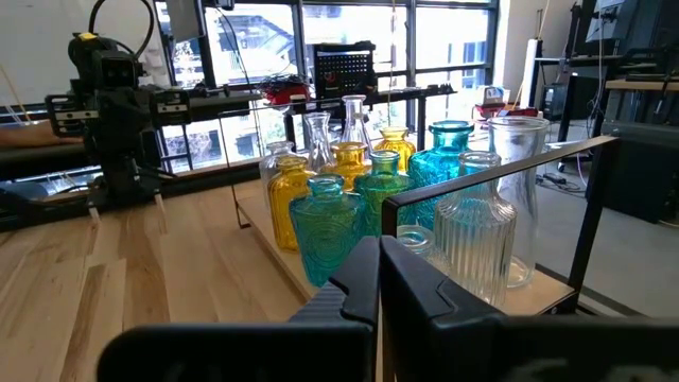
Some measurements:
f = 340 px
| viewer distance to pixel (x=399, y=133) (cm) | 41 |
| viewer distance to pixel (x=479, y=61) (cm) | 491 |
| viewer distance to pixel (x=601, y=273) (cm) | 174 |
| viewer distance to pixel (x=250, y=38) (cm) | 346 |
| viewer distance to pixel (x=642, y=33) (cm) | 322 |
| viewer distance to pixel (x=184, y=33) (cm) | 120 |
